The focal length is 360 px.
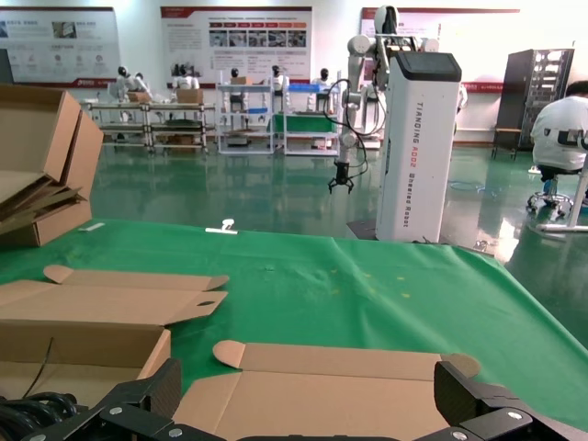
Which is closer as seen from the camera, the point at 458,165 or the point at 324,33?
the point at 458,165

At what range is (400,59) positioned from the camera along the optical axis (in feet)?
4.661

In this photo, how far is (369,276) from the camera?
0.632 meters

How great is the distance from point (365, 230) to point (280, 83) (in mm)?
4020

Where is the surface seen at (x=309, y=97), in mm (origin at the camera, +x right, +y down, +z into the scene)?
(201, -1860, 5381)

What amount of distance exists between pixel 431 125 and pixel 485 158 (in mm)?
4650

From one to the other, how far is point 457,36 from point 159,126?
4.547 meters

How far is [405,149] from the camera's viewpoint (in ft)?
4.790

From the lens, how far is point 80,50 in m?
5.493

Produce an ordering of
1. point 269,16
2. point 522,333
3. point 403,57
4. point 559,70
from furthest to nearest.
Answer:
point 269,16 → point 559,70 → point 403,57 → point 522,333

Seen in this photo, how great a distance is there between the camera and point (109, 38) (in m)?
5.420

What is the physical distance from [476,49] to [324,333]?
19.294ft

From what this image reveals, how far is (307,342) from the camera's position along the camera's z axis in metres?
0.460

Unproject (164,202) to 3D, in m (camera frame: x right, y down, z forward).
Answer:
(-1.176, -0.176, 3.232)

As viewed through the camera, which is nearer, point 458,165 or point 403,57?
point 403,57

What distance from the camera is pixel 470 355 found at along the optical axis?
445mm

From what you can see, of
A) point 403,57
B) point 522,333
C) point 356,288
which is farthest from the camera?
point 403,57

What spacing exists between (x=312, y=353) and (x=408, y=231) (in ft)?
4.075

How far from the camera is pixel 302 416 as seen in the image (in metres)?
0.346

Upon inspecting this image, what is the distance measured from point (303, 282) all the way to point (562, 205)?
3266mm

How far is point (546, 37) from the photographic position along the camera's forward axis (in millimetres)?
4939

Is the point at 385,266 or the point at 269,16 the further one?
the point at 269,16

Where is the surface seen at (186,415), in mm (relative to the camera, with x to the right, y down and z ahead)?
(-102, 180, 332)
